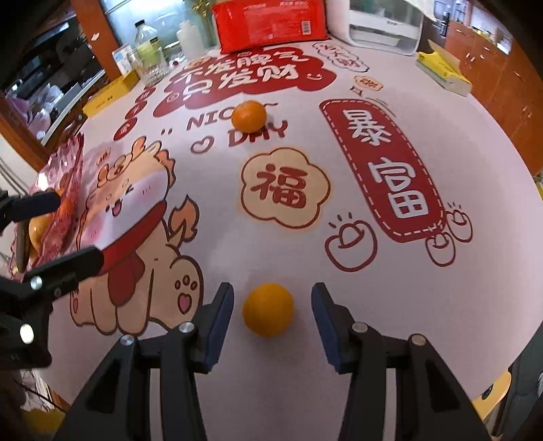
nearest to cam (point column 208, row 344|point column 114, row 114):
point column 208, row 344
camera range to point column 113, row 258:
0.172 m
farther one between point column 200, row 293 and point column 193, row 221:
point column 193, row 221
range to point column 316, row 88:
0.246 m
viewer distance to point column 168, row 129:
0.242 m
